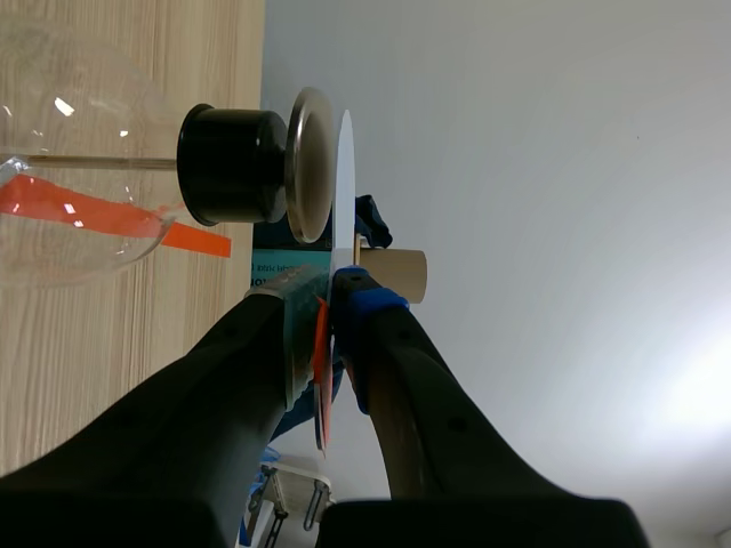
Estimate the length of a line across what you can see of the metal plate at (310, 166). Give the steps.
Real size ~ 4.5 cm
Opposite edges: (307, 242), (311, 88)
Size in the image = sqrt((311 - 307)**2 + (242 - 88)**2) = 154 px
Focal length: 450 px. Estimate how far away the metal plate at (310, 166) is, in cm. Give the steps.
Depth = focal length * real size / size in the image = 450 * 4.5 / 154 = 13.1 cm
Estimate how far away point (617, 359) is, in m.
1.360
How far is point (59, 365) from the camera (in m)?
0.234
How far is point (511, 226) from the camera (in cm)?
112.2
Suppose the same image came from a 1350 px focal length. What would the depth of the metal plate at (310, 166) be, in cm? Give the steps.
Depth = focal length * real size / size in the image = 1350 * 4.5 / 154 = 39.4 cm
